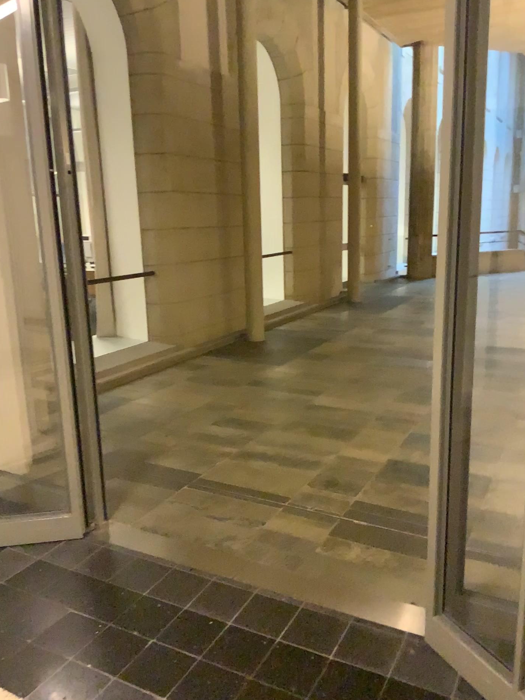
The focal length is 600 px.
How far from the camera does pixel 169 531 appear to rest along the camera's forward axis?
289 centimetres

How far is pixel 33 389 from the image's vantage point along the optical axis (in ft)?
12.2

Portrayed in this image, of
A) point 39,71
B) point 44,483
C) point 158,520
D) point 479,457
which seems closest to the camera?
point 39,71

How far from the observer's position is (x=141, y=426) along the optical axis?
4369 millimetres

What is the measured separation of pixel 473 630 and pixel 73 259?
7.10ft

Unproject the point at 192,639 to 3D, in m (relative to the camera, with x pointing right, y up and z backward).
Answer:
(-0.25, -1.03, -2.17)

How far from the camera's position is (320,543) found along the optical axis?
2777 mm

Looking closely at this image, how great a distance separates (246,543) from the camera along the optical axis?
2782mm

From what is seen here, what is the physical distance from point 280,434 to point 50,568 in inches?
72.9

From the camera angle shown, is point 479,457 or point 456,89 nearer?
point 456,89

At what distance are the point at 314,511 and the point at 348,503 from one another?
7.9 inches

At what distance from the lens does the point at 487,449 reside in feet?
12.6

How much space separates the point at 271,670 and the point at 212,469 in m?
1.65

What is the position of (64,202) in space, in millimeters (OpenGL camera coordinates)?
(-849, 634, -2575)

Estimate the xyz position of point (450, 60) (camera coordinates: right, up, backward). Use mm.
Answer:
(525, 807, -1664)

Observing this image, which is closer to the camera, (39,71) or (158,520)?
(39,71)

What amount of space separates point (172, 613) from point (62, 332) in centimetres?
126

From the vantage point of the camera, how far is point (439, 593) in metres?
2.16

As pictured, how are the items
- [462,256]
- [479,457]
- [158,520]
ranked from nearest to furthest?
[462,256] → [158,520] → [479,457]

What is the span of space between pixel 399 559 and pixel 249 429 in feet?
5.85

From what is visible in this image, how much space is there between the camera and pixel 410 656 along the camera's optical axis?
2046 millimetres

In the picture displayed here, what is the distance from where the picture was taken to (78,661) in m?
2.08

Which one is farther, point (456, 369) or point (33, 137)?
point (33, 137)
